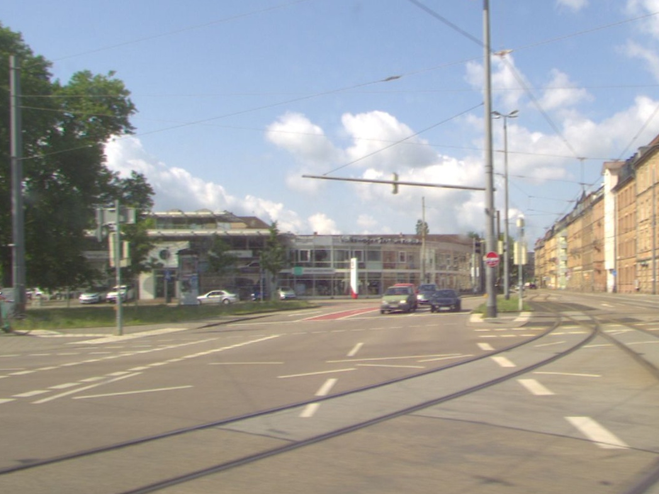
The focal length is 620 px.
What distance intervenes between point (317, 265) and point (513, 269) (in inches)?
1834

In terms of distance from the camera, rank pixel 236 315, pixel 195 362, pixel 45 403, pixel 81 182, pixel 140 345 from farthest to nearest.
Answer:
pixel 81 182, pixel 236 315, pixel 140 345, pixel 195 362, pixel 45 403

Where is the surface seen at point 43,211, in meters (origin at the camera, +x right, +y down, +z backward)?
(-20.19, -2.30, -47.73)

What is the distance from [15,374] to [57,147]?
120 feet

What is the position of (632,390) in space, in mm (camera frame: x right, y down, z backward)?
(4190, 1903, -7995)

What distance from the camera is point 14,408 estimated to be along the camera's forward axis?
313 inches

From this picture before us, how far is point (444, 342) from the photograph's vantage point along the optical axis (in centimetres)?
1542

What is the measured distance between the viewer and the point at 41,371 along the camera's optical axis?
37.6ft

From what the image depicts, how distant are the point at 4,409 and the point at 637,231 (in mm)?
74709

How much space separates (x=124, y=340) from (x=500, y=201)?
114ft

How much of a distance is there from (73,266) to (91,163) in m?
9.07

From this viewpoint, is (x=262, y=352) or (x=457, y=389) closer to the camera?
(x=457, y=389)

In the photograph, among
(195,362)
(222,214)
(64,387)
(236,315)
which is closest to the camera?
(64,387)

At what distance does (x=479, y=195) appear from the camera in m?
26.0

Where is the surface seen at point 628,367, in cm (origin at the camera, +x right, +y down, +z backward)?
(528, 203, -1025)

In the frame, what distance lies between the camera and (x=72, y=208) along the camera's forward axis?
41782mm

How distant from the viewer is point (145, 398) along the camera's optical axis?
8.42 meters

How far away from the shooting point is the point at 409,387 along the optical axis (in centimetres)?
875

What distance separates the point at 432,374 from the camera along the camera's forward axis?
9.90 meters

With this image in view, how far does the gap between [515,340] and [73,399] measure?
11.3 metres

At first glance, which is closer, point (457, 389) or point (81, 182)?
point (457, 389)

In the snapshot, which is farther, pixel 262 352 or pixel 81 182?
pixel 81 182

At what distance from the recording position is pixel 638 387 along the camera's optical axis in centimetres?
826
